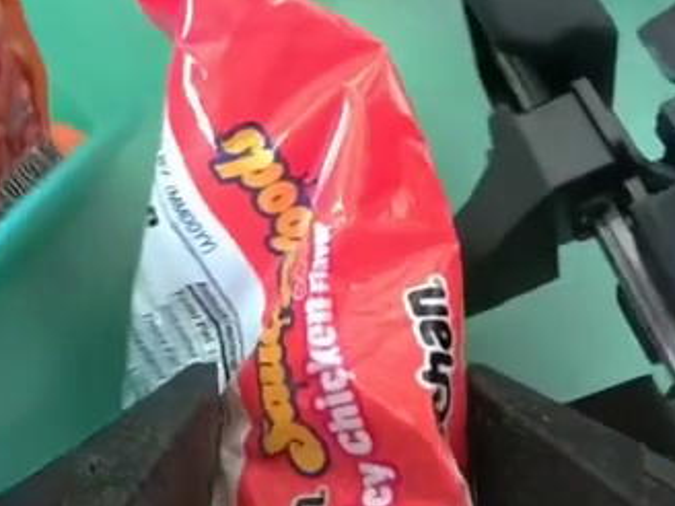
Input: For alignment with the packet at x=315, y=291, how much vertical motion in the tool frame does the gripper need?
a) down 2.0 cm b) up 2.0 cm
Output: b
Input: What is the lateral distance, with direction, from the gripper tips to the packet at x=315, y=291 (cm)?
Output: left 0.5 cm
